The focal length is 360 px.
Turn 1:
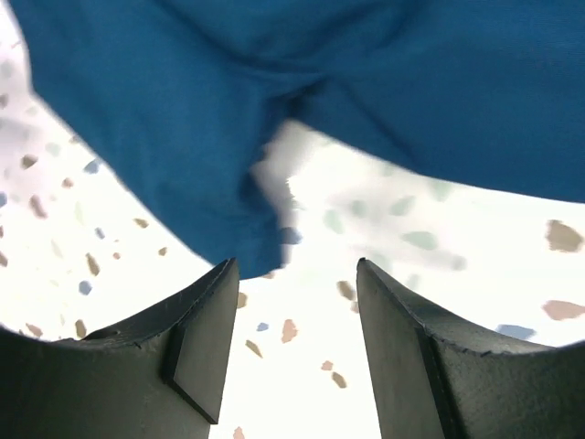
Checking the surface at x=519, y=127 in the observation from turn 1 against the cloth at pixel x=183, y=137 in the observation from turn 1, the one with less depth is the surface at x=519, y=127 in the observation from turn 1.
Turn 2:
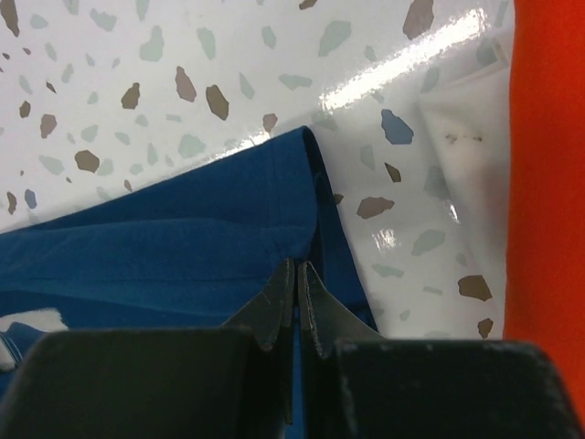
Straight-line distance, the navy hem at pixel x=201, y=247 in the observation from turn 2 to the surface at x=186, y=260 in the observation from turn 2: 0.5 inches.
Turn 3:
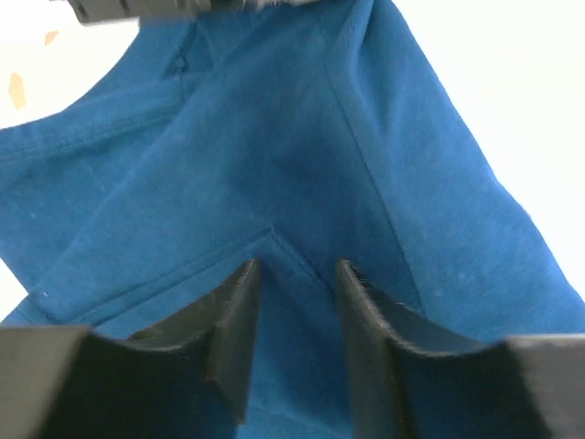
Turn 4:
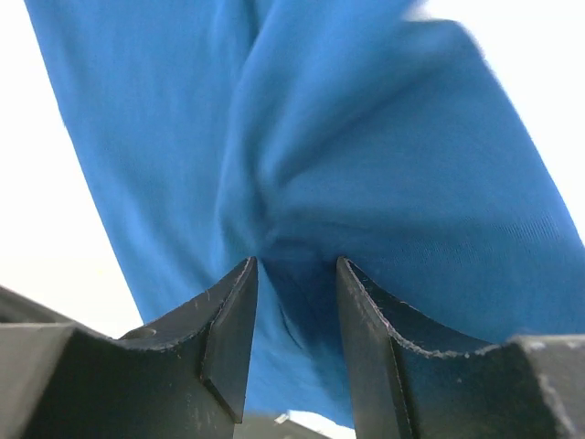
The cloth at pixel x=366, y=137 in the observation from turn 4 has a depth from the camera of 5.1 inches.
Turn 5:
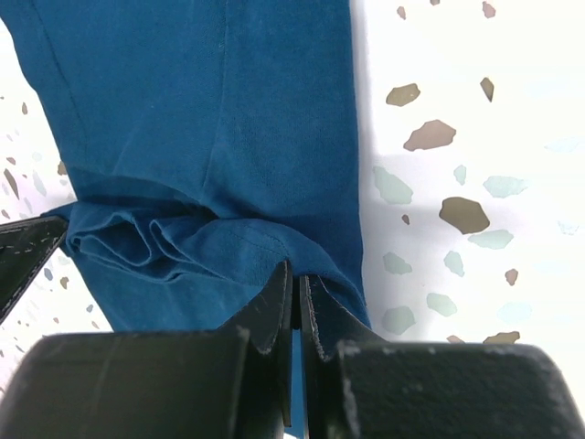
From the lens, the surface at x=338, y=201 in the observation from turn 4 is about 5.5 inches away.
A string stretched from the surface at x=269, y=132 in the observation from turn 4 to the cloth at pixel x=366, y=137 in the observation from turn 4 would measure 1.5 inches.
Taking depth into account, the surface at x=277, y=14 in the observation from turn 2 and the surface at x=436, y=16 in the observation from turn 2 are 3.1 inches apart.
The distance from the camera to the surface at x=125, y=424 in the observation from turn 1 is 2.4 inches.
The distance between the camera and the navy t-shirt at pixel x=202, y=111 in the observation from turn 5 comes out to 7.2 inches.
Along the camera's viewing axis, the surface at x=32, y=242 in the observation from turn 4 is 9.5 inches out.
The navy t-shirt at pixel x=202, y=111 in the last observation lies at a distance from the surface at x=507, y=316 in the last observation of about 7.1 inches.
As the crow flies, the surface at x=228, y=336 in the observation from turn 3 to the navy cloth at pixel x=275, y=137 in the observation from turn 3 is 3.2 inches.
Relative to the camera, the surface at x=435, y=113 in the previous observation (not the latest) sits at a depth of 4.6 inches.
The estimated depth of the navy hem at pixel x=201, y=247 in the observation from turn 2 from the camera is 8.6 inches.
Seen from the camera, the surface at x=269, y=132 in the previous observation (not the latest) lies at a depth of 5.5 inches.
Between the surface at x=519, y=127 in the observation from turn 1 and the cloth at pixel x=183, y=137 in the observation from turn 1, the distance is 6.5 inches.
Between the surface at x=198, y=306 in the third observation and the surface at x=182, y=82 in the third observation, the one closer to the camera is the surface at x=198, y=306 in the third observation.
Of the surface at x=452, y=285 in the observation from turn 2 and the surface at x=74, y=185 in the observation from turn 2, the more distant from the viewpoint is the surface at x=74, y=185 in the observation from turn 2.
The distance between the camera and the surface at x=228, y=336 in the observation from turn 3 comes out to 3.4 inches.
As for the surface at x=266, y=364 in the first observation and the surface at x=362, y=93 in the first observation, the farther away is the surface at x=266, y=364 in the first observation.
